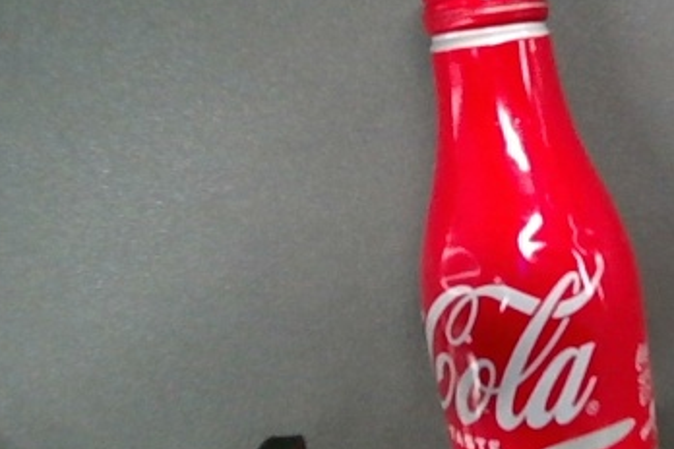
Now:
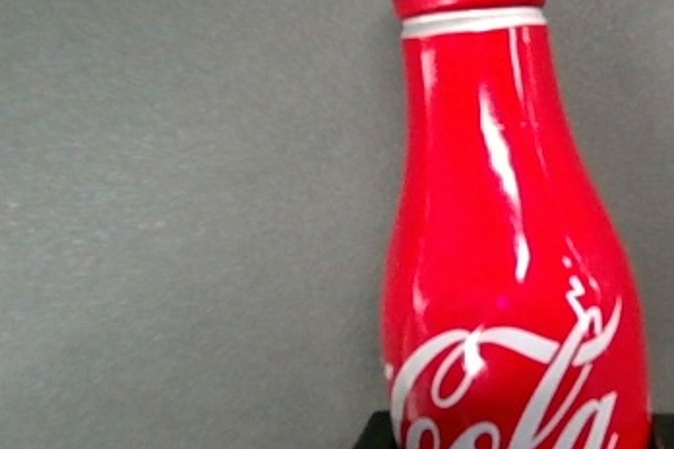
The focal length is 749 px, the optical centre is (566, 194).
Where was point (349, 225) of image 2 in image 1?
[392, 189]
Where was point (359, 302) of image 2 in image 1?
[400, 257]
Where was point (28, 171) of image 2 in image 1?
[117, 141]
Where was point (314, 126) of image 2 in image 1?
[361, 101]
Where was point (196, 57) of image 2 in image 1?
[258, 41]
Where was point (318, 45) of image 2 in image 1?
[364, 29]
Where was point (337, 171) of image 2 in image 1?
[381, 141]
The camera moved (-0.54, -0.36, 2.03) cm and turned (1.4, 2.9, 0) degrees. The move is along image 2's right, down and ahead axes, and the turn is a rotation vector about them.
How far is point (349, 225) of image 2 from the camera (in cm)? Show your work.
Match in image 1: (392, 189)
Lens distortion: small
Without the rotation = (392, 189) rotated by (-1.4, -2.9, 0) degrees = (352, 207)
Shift in y = 207 - 225 = -18 px
Pixels from centre = 207 - 194 = 13 px
Depth = (focal length * move down - pixels from centre * move ahead) / shift = (749 * (-0.36) - 13 * 2.03) / (-18) = (-269.64 - 26.39) / (-18) = -296.03 / (-18) = 16.4 cm
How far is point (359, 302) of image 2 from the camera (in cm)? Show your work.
Match in image 1: (400, 257)
Lens distortion: small
Without the rotation = (400, 257) rotated by (-1.4, -2.9, 0) degrees = (359, 276)
Shift in y = 276 - 302 = -26 px
Pixels from centre = 276 - 194 = 82 px
Depth = (focal length * move down - pixels from centre * move ahead) / shift = (749 * (-0.36) - 82 * 2.03) / (-26) = (-269.64 - 166.46) / (-26) = -436.1 / (-26) = 16.8 cm
